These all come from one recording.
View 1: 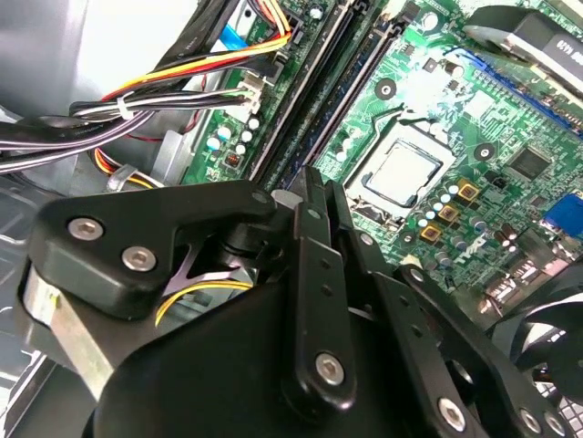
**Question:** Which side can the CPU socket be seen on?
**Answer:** right

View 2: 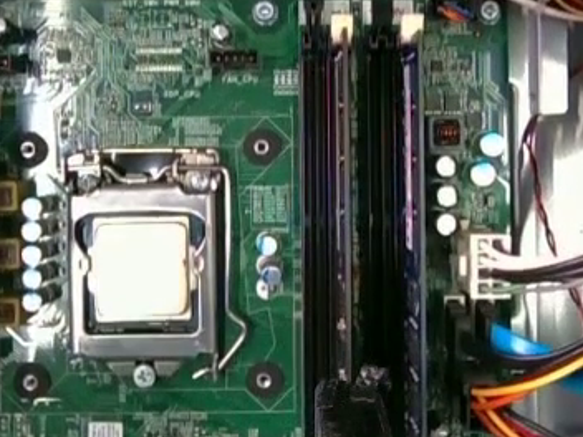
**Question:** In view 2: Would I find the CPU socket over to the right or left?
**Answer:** left

